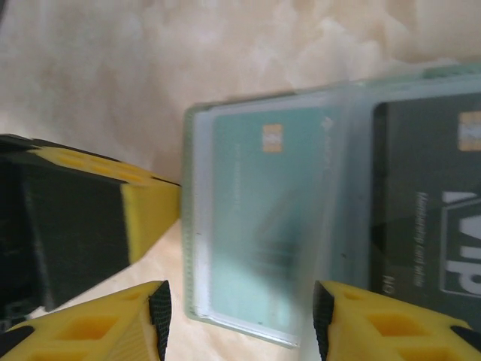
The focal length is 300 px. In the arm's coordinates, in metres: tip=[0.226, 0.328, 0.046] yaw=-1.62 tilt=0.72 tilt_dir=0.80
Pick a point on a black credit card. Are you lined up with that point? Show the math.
Black credit card: at (428, 218)
Where the gripper would land if lowered vertically: (280, 273)
Offset right in the image: about 0.050 m
Offset up in the image: about 0.024 m
Image right, in the arm's axes = (cos(yaw), sin(yaw)) = (cos(-1.62), sin(-1.62)) = (-0.049, -0.999)
Image up, in the arm's axes = (-sin(yaw), cos(yaw)) = (0.999, -0.049)
Move = offset right * image right + offset up * image up = 0.050 * (-0.049, -0.999) + 0.024 * (0.999, -0.049) = (0.022, -0.051) m
Goal = tip + move = (0.226, 0.328) + (0.022, -0.051) = (0.248, 0.277) m
Length of the move = sqrt(0.022^2 + (-0.051)^2) = 0.056 m
Lined up (within 0.02 m)? 0.056 >= 0.02, so no
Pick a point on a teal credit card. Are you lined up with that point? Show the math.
Teal credit card: at (263, 218)
Where the gripper would land if lowered vertically: (280, 273)
Offset right in the image: about -0.007 m
Offset up in the image: about 0.022 m
Image right, in the arm's axes = (cos(yaw), sin(yaw)) = (cos(-1.62), sin(-1.62)) = (-0.049, -0.999)
Image up, in the arm's axes = (-sin(yaw), cos(yaw)) = (0.999, -0.049)
Move = offset right * image right + offset up * image up = -0.007 * (-0.049, -0.999) + 0.022 * (0.999, -0.049) = (0.022, 0.006) m
Goal = tip + move = (0.226, 0.328) + (0.022, 0.006) = (0.248, 0.334) m
Length of the move = sqrt(0.022^2 + 0.006^2) = 0.023 m
Lined up (within 0.02 m)? 0.023 >= 0.02, so no
